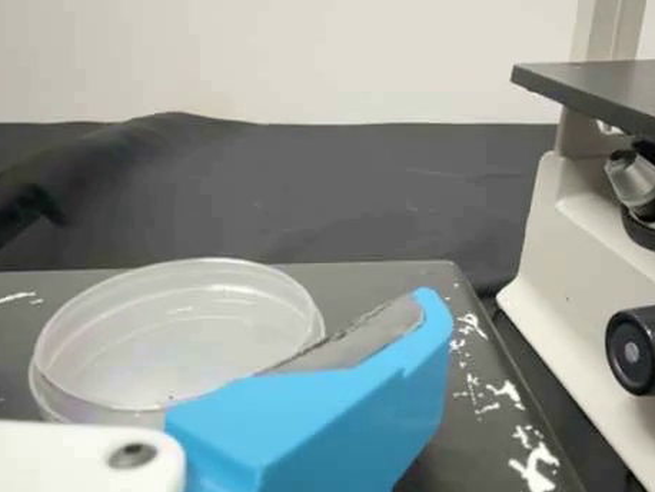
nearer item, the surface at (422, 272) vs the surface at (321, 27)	surface at (422, 272)
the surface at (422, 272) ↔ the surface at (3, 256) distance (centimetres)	40
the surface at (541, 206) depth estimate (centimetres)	43
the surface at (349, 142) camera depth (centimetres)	89
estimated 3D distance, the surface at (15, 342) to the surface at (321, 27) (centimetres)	79
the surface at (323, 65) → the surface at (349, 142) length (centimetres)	15
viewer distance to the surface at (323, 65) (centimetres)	95
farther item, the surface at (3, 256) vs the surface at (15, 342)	surface at (3, 256)
